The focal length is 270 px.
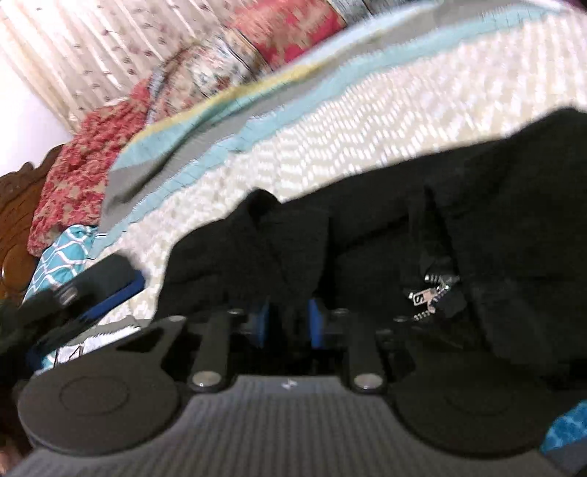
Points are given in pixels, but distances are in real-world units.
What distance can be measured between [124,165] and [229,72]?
462 mm

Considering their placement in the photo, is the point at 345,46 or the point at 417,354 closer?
the point at 417,354

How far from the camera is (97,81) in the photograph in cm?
104.0

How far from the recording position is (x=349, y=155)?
11.38 inches

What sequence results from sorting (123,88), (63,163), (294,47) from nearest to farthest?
(294,47) < (63,163) < (123,88)

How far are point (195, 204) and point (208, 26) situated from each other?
109.5 cm

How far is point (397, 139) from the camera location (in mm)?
252

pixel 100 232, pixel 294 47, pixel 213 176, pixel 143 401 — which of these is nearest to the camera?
pixel 143 401

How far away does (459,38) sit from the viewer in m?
0.297

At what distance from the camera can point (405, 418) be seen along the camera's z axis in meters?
0.041

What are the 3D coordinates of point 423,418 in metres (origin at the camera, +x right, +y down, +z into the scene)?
(0.027, 0.036, 0.040)

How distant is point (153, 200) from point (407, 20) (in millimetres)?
706

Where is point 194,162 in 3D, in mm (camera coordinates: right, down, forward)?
(-201, -159, 563)

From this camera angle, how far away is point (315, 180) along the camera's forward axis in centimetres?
30.2

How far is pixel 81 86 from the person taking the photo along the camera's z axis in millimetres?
1026

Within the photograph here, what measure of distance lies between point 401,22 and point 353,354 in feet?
2.073

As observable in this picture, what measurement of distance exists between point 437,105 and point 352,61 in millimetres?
249

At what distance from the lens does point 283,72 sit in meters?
0.557

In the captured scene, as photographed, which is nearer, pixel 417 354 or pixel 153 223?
pixel 417 354

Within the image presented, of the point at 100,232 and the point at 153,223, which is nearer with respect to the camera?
the point at 153,223

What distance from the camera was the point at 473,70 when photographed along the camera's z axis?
242mm

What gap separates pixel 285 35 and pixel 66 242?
0.917 meters

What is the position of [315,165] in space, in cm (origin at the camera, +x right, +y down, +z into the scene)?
(3.3, -8.3, 31.9)
